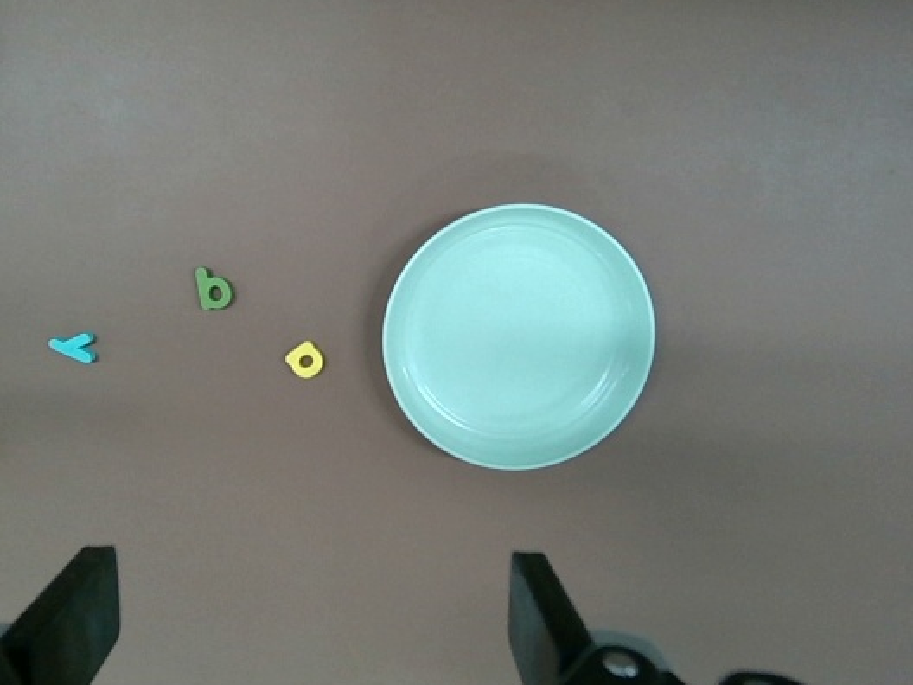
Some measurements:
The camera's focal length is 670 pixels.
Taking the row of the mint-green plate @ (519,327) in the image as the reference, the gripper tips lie below it.
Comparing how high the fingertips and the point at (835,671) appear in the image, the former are higher.
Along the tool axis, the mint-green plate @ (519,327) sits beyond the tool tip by 345 millimetres.
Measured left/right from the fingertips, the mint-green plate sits 132 millimetres right.
